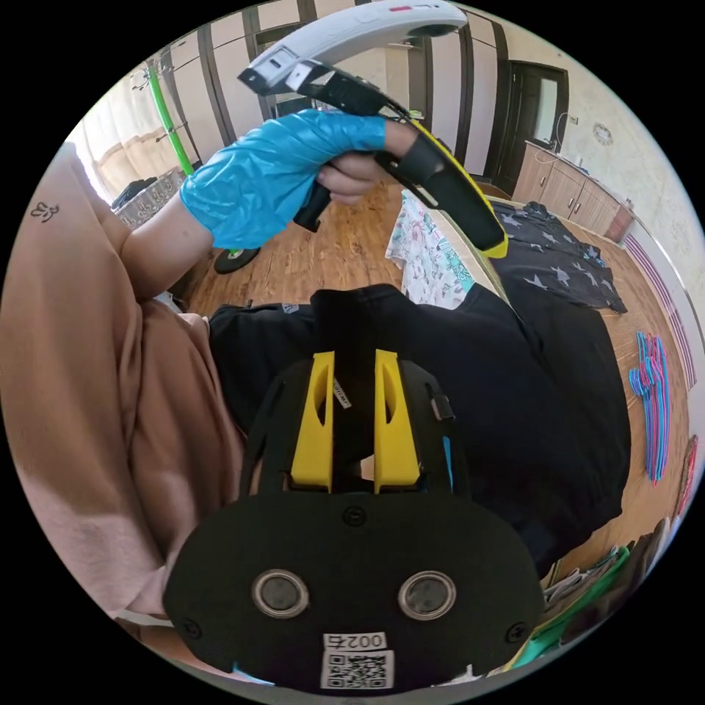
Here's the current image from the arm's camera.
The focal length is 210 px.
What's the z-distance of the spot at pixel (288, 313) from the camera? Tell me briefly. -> About 24.7 cm.
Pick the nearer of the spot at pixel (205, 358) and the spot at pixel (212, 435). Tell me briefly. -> The spot at pixel (212, 435), by the look of it.
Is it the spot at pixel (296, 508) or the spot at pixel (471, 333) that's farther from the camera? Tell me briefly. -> My answer is the spot at pixel (471, 333).
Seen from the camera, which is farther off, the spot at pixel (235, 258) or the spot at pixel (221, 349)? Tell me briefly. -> The spot at pixel (235, 258) is the farther one.
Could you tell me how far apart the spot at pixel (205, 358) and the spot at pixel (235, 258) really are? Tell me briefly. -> Approximately 177.7 cm.
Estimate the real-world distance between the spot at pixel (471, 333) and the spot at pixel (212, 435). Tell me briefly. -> 33.6 cm or so.
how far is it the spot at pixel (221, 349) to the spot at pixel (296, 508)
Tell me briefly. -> They're about 21.8 cm apart.
